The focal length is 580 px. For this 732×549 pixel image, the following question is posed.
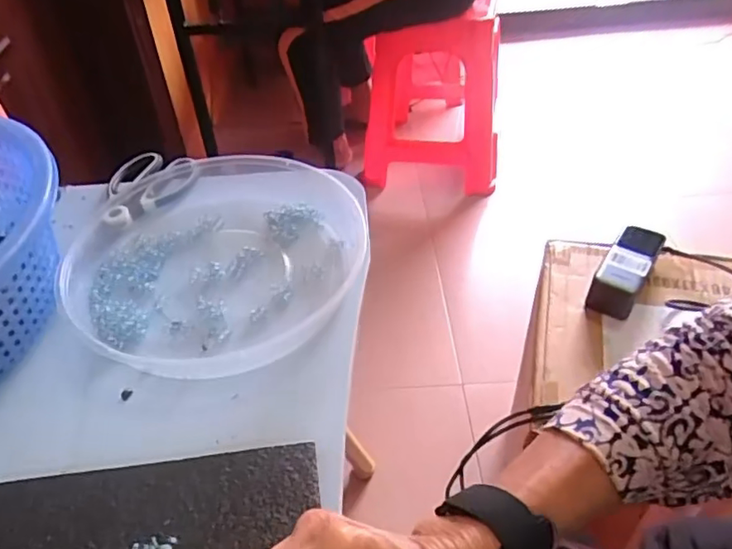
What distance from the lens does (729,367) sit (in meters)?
0.331

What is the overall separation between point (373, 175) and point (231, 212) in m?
1.343

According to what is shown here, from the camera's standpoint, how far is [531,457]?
1.064 ft

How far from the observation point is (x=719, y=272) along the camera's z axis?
796mm

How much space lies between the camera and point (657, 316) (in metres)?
0.747

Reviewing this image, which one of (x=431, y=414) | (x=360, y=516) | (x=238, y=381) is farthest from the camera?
(x=431, y=414)

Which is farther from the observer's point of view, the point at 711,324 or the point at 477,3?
the point at 477,3

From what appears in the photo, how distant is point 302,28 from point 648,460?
161.9 centimetres

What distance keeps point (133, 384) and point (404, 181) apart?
155.5 centimetres

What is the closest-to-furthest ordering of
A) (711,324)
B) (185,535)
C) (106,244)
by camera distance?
(185,535)
(711,324)
(106,244)

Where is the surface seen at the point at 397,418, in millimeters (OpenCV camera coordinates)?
(61, 286, 1165)

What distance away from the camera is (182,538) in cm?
30.9

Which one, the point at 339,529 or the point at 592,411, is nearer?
the point at 339,529

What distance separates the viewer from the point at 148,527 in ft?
1.035

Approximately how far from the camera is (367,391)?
121.9 centimetres

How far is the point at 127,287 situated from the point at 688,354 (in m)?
0.390

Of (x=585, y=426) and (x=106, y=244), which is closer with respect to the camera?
(x=585, y=426)

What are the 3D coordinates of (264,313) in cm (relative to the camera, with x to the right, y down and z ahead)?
(-7.6, 2.9, 43.1)

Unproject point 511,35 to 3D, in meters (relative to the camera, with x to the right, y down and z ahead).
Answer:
(0.643, -1.070, 2.683)

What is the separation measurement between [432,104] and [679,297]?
1.761 meters

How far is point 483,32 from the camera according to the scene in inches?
66.94

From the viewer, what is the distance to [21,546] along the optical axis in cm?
30.8

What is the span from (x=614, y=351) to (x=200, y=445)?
20.55 inches
